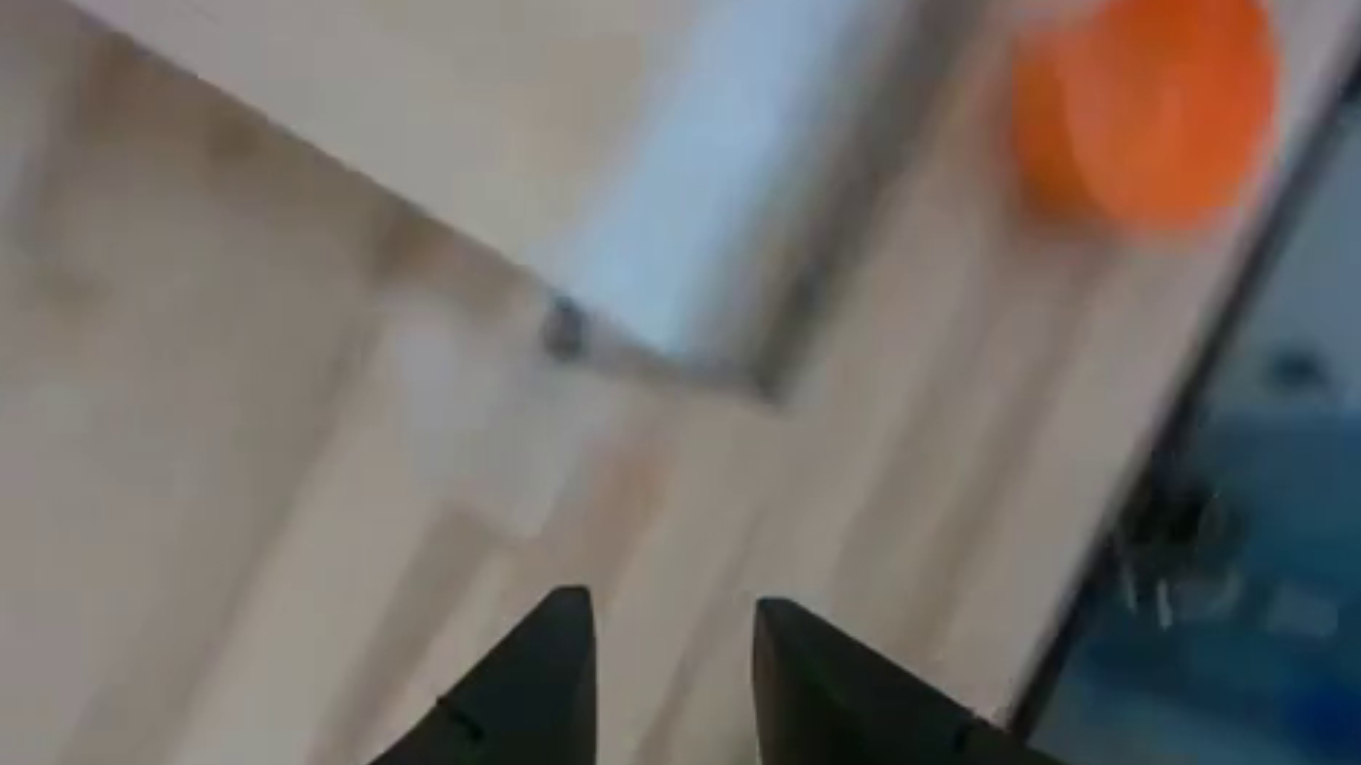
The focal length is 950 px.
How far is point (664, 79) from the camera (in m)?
0.26
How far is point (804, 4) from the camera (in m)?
0.27
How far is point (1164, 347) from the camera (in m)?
0.54
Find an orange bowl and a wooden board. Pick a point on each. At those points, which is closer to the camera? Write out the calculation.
Orange bowl: at (1147, 79), depth ≈ 48.2 cm
Wooden board: at (207, 466), depth ≈ 36.1 cm
Comparison: 36.1 < 48.2
Answer: wooden board
